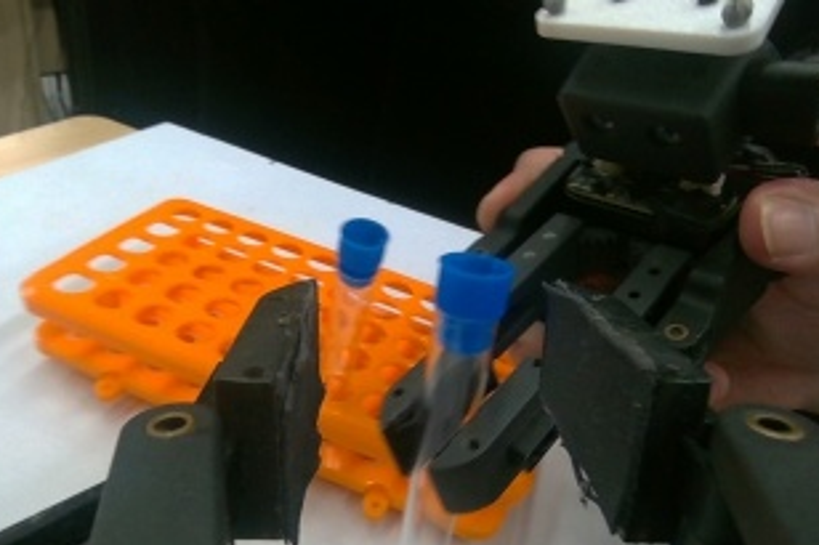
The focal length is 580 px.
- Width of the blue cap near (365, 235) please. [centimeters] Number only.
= 1.4
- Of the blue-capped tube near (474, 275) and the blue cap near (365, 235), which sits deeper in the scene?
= blue cap
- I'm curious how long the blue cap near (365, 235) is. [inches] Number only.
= 0.9
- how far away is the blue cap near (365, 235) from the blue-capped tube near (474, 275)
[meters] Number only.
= 0.074
